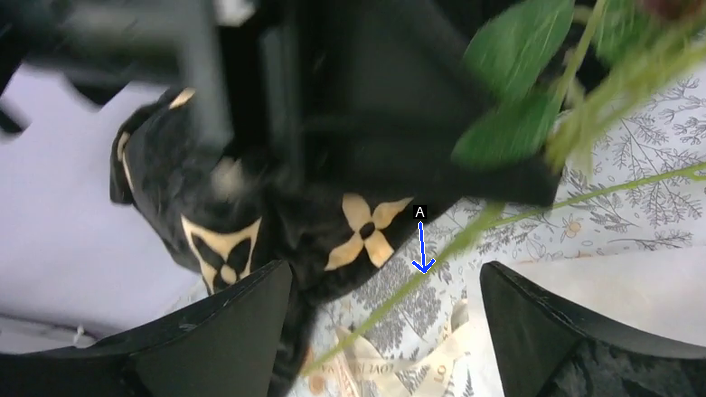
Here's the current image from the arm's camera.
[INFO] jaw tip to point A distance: 32.5 centimetres.
